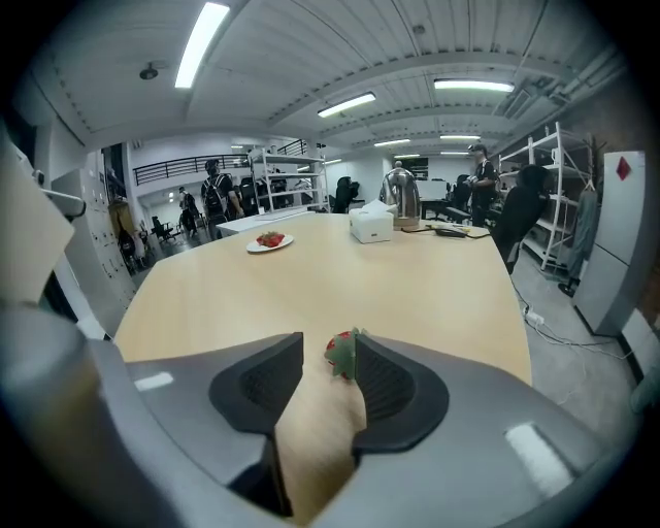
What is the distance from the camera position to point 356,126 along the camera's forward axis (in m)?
3.461

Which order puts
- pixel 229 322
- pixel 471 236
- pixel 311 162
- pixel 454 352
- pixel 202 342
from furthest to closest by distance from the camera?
pixel 311 162 > pixel 471 236 > pixel 229 322 > pixel 202 342 > pixel 454 352

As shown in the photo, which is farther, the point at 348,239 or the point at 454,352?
the point at 348,239

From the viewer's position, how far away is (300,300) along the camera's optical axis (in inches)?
8.68

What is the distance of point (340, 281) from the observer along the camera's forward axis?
0.845ft

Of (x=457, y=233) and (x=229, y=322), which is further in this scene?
(x=457, y=233)

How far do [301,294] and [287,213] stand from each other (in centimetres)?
98.6

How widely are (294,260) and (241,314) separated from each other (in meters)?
0.178

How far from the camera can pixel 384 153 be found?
4483mm

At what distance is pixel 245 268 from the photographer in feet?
1.124

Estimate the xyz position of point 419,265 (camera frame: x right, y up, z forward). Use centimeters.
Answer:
(17.1, -1.3, 27.4)

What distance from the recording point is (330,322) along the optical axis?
0.177 m

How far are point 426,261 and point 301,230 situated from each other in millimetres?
472

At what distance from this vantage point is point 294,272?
30.0 cm

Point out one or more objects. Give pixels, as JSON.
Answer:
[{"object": "red diamond label", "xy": [621, 167]}, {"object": "grey cabinet", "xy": [608, 253]}]

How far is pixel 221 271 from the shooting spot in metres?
0.338

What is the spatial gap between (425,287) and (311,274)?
0.632 feet

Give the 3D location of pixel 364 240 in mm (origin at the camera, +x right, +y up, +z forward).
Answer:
(92, 48, 403)
